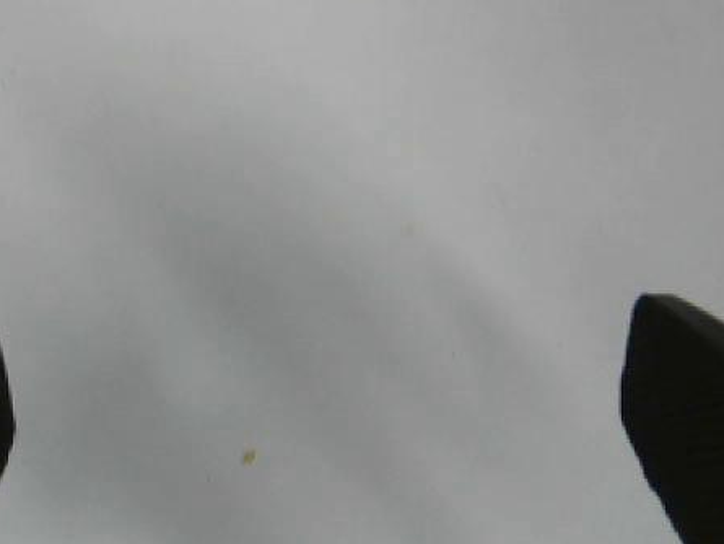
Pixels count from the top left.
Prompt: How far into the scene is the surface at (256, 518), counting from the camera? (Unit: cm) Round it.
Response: 24cm

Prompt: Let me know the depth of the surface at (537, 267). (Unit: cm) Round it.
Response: 27cm

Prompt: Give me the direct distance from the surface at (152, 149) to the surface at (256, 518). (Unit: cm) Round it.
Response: 12cm

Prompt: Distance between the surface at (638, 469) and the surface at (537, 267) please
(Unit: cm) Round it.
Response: 7cm

